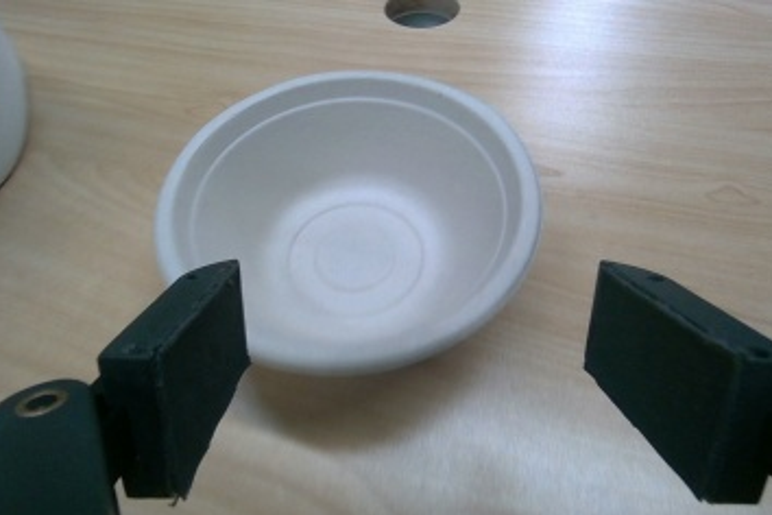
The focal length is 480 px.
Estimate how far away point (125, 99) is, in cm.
27.2
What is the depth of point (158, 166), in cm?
24.0
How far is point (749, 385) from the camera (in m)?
0.064
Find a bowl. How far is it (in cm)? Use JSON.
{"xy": [354, 182], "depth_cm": 21.5}
